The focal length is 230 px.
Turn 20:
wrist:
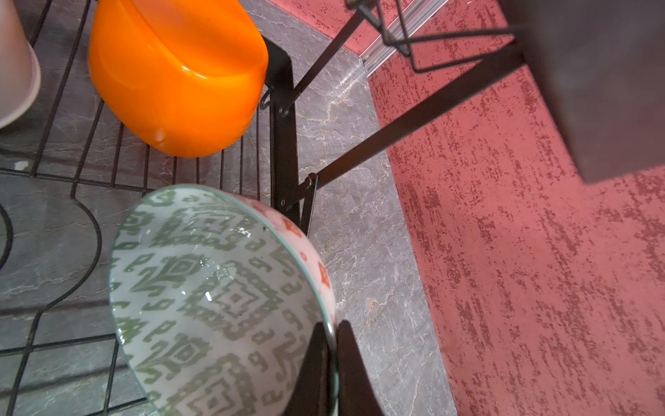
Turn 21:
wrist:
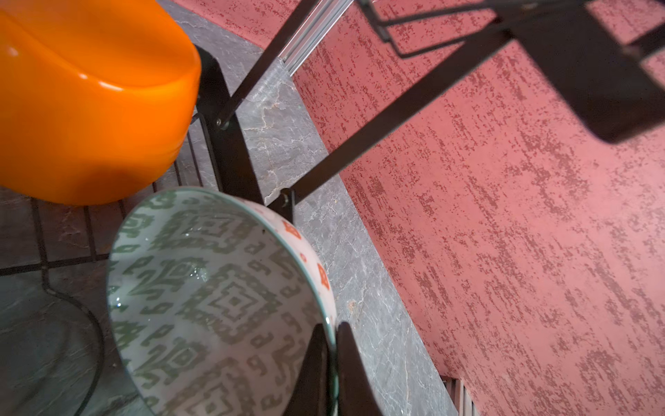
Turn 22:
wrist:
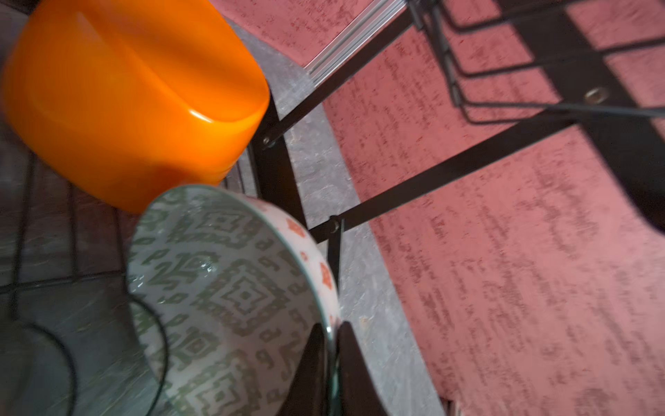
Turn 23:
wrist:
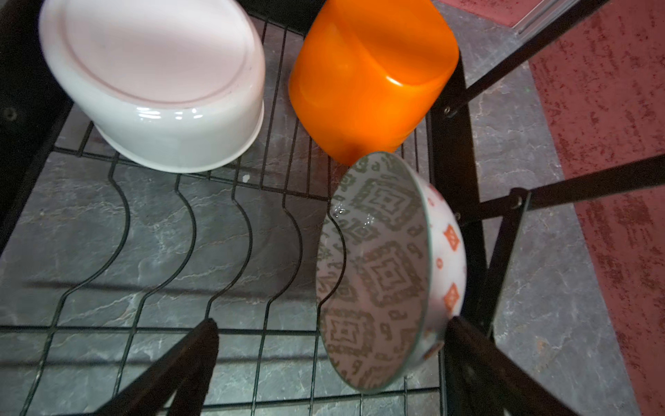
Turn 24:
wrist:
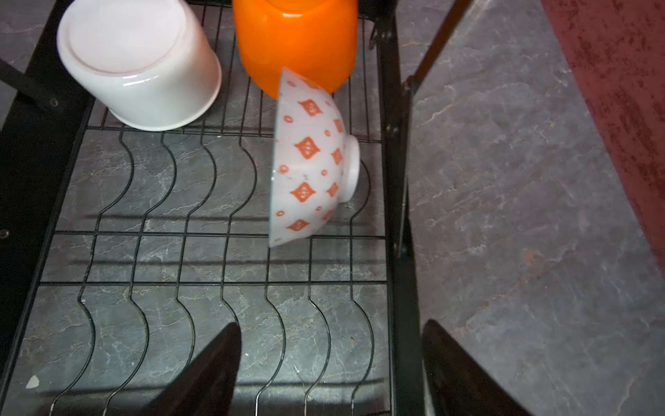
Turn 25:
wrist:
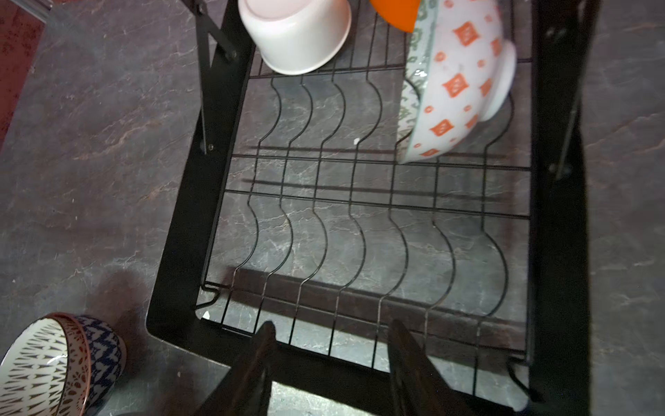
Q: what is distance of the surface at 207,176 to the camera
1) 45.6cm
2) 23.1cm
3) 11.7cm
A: 2)
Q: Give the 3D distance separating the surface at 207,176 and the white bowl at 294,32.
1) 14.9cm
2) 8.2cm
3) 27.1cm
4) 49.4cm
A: 1)
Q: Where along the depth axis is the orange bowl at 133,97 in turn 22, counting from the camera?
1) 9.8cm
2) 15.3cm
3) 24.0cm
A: 1)
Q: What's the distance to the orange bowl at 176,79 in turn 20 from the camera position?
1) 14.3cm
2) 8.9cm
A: 1)
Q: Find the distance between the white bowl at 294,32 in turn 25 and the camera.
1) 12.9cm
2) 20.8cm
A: 2)
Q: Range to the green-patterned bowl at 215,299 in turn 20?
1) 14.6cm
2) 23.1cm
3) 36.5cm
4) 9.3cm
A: 1)
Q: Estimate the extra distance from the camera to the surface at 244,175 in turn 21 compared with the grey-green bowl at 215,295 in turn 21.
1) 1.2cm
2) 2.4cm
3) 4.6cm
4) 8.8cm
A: 3)
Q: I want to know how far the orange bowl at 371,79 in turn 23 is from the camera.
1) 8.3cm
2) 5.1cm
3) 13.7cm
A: 3)
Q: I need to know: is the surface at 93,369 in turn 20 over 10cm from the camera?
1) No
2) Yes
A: 2)
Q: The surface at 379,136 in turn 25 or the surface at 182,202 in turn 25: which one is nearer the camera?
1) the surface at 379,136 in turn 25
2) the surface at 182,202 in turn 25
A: 2)
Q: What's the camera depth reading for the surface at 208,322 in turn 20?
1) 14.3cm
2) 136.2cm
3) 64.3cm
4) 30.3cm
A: 1)
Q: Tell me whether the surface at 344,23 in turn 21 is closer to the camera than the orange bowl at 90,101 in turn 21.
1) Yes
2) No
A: 2)
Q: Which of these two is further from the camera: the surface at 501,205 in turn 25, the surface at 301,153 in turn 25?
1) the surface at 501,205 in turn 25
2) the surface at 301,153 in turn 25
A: 2)
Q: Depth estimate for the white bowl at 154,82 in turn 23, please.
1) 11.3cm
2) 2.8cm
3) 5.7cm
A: 1)
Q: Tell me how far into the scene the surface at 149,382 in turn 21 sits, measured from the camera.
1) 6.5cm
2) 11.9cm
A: 2)
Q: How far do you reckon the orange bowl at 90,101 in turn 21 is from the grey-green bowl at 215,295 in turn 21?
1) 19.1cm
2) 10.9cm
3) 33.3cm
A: 2)
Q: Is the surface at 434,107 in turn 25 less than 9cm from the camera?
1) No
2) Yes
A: 1)
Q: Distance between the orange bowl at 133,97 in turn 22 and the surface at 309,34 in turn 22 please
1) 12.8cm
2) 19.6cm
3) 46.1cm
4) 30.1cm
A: 3)
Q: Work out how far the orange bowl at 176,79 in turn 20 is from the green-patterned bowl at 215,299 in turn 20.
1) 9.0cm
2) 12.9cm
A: 2)
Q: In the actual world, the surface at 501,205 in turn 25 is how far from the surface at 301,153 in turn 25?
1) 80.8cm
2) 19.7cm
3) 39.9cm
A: 2)
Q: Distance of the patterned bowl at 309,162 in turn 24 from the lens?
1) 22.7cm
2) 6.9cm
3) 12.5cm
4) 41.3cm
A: 3)
